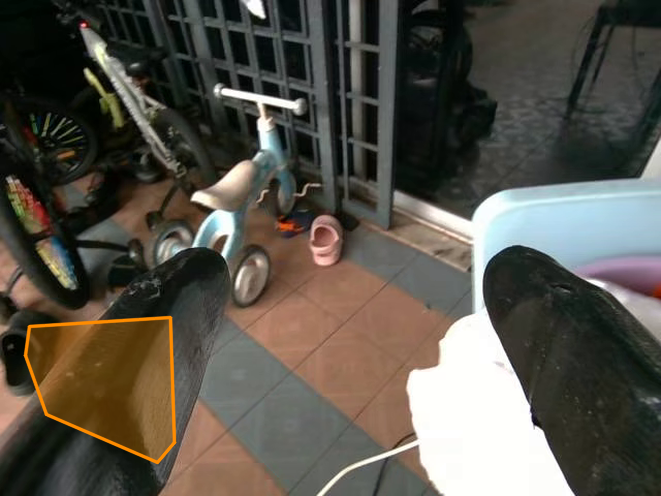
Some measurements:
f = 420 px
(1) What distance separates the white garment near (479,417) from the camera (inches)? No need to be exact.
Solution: Around 12 in.
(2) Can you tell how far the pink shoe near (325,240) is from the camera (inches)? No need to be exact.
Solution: The depth is 48 in.
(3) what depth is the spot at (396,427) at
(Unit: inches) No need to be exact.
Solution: About 34 in.
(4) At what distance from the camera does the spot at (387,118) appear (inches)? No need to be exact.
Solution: The camera is 42 in from the spot at (387,118).
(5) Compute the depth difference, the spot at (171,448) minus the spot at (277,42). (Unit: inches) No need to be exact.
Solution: Roughly -43 in.
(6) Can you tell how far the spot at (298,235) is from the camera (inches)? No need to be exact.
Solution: It's 51 in away.
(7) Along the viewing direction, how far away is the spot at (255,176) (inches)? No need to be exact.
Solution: Roughly 46 in from the viewpoint.
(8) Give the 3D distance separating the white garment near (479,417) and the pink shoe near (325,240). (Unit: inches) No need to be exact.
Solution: They're about 37 in apart.
